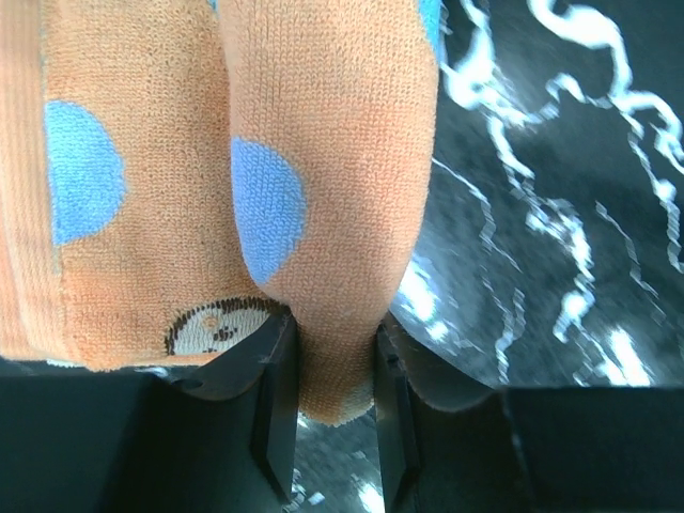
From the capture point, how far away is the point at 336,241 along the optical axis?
0.349ft

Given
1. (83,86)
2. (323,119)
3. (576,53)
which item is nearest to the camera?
(323,119)

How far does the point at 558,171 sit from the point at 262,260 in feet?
0.39

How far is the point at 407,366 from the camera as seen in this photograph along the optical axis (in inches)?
3.47

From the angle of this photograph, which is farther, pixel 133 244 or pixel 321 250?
pixel 133 244

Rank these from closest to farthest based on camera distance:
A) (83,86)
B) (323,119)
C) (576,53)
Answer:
(323,119) → (83,86) → (576,53)

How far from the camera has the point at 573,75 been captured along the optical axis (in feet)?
0.49

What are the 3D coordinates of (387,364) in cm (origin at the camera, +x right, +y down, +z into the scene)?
(1.0, 2.3, 9.2)

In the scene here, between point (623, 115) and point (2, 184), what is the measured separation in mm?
213

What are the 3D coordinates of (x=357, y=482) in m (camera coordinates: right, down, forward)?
(0.006, 0.095, 0.177)

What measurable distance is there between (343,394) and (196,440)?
3.20 inches

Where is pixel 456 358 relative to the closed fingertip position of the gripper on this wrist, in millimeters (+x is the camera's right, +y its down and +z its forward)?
(48, 21, 21)

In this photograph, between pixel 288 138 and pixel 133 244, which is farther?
pixel 133 244

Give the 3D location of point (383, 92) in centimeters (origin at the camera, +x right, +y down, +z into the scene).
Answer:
(0.9, -4.0, 9.9)

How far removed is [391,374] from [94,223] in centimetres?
10.5

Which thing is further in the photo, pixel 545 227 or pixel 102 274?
pixel 545 227

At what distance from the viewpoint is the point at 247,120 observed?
0.338 ft

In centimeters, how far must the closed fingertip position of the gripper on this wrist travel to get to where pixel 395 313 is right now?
2.6

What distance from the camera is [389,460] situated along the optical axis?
0.287ft

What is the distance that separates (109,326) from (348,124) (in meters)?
0.10

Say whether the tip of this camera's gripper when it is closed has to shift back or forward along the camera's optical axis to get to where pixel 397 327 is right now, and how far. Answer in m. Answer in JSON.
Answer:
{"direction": "back", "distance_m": 0.034}

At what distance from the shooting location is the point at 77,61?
0.397 feet

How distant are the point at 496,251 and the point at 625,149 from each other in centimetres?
6.3

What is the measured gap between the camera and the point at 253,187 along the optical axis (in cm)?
10.7

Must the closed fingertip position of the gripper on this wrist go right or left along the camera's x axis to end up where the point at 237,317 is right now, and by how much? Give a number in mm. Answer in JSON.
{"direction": "left", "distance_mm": 33}

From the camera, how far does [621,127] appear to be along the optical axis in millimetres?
157

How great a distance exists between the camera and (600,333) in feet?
0.57
